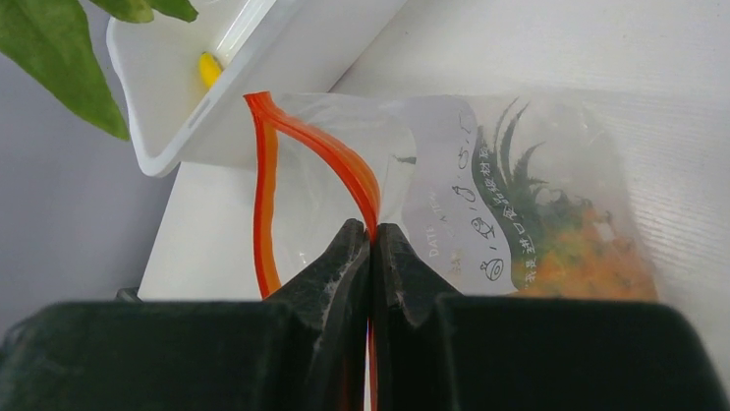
The approach-axis offset between the TCP and the pineapple at pixel 574,263 is 2.9 in.
The lateral offset of the pineapple at pixel 574,263 from the gripper fingertips is 5.9 in to the right.
